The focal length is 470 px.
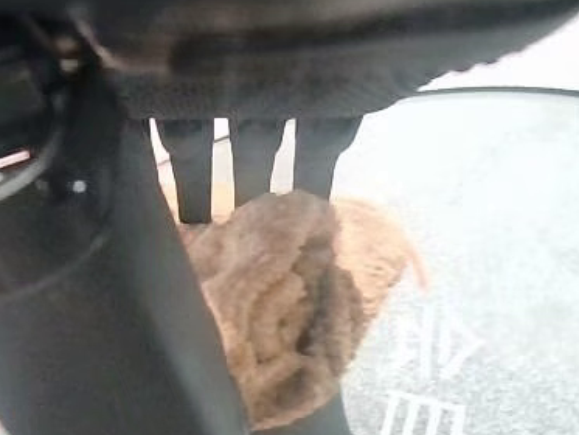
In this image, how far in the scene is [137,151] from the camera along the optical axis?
0.062 m

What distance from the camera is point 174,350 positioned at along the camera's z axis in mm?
67

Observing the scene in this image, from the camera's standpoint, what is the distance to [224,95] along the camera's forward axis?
0.065 metres

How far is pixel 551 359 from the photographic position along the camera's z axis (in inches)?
18.00

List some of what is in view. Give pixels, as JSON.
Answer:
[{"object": "bunched cloth", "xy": [300, 295]}]

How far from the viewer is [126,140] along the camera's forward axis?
0.059 m

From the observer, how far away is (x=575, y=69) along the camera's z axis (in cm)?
67.4

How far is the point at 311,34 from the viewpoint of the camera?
5.4 centimetres

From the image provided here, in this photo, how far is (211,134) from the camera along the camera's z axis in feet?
0.360

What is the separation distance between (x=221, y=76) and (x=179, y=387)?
0.150 ft

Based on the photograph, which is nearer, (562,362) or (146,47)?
(146,47)

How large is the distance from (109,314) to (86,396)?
0.046ft

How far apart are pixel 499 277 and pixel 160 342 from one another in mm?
523

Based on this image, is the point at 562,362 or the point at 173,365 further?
the point at 562,362

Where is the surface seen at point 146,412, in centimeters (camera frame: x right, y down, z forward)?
(-2.1, 2.9, 6.6)

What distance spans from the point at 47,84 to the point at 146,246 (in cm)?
2.3

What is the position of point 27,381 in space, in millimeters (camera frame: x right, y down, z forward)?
(-35, 22, 57)
